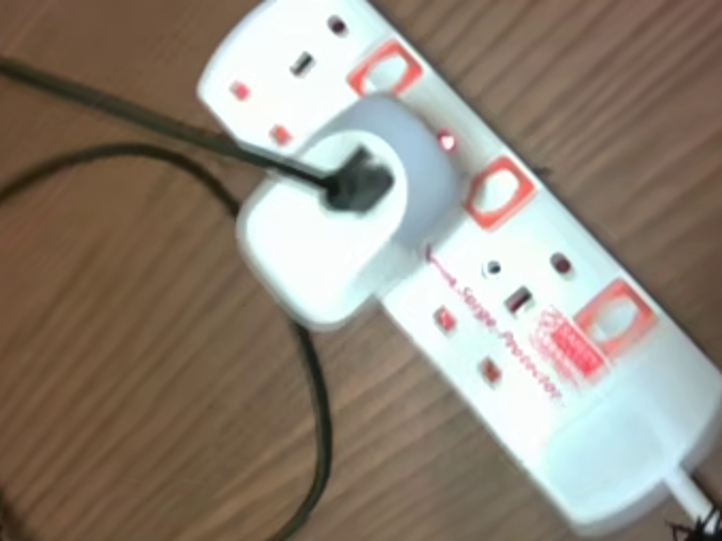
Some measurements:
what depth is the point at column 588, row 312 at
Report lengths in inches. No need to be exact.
9 inches.
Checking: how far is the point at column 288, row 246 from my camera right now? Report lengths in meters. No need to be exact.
0.21 meters.
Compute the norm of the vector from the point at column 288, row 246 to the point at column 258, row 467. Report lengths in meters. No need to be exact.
0.12 meters.
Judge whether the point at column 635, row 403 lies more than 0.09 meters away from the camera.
Yep.
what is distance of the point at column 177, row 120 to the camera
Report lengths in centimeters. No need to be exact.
29 centimeters.
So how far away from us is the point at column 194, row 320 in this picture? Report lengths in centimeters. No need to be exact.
29 centimeters.
